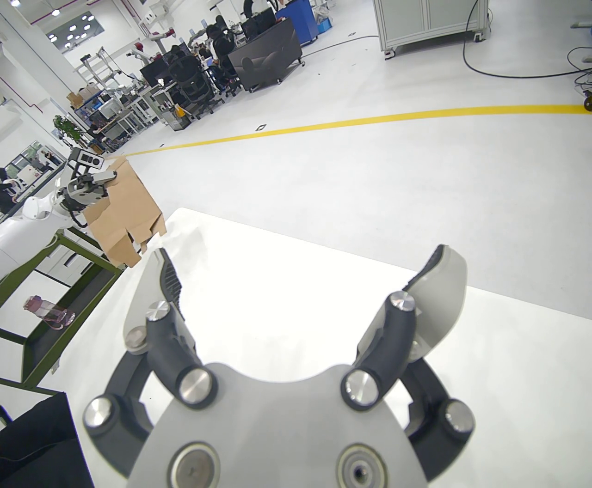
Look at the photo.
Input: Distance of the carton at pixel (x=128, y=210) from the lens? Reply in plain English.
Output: The camera is separated from the carton at pixel (x=128, y=210) by 1.6 ft.
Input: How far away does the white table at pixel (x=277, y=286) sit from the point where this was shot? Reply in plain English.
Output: The z-distance from the camera to the white table at pixel (x=277, y=286) is 1.4 ft.
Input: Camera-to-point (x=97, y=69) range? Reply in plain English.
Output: The distance between the lens and point (x=97, y=69) is 12.8 ft.
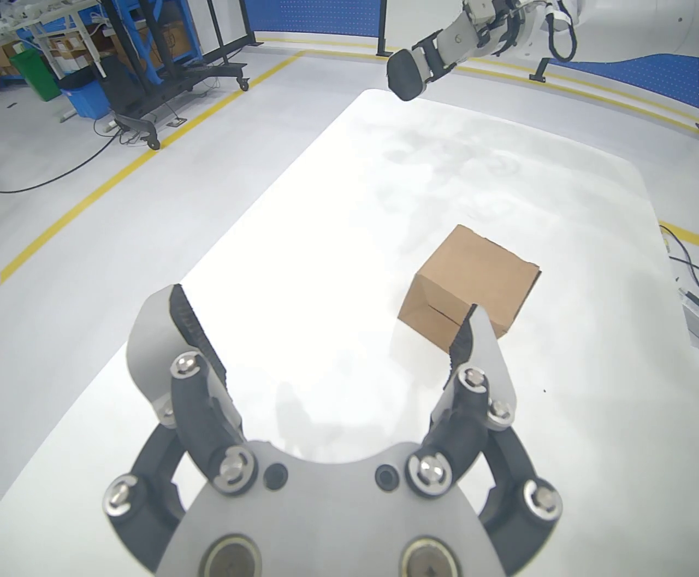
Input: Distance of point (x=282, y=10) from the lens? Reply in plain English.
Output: The camera is separated from point (x=282, y=10) by 8.0 ft.
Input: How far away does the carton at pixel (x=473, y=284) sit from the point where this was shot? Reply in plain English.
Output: The z-distance from the camera to the carton at pixel (x=473, y=284) is 0.7 ft.
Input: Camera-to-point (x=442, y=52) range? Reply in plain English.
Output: The distance between the lens and point (x=442, y=52) is 0.9 ft.
